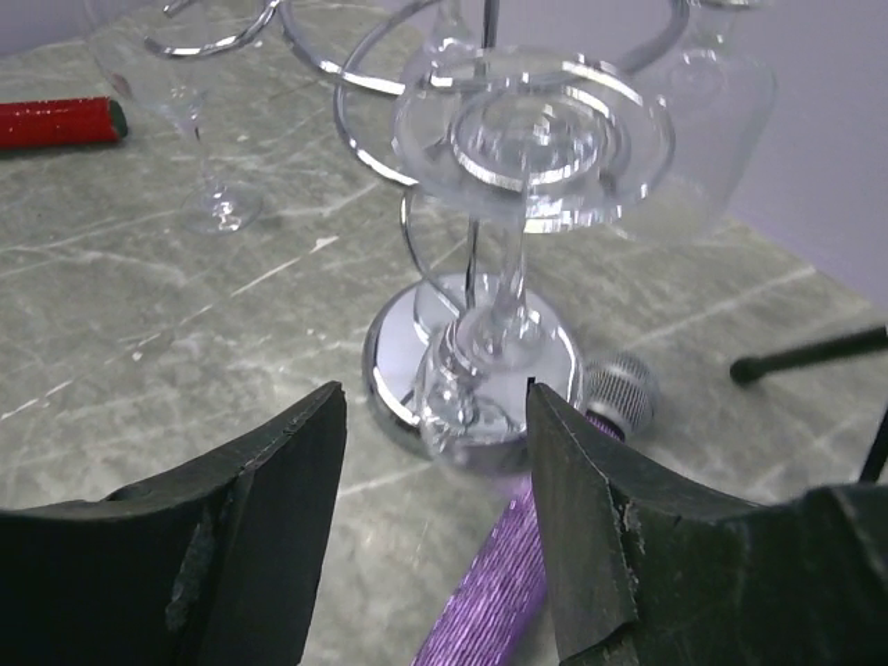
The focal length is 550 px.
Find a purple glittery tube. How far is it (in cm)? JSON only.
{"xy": [489, 613], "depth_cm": 25.5}
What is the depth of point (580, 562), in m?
0.09
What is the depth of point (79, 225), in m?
0.46
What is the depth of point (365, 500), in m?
0.32
